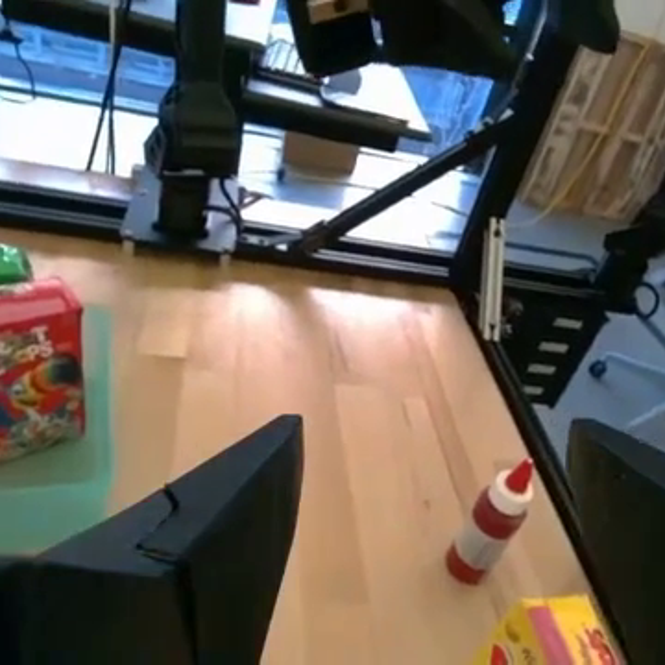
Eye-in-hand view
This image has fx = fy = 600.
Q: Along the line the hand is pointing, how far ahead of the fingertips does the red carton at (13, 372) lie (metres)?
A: 0.255m
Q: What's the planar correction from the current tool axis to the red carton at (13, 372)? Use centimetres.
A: 24.7cm left and 9.6cm down
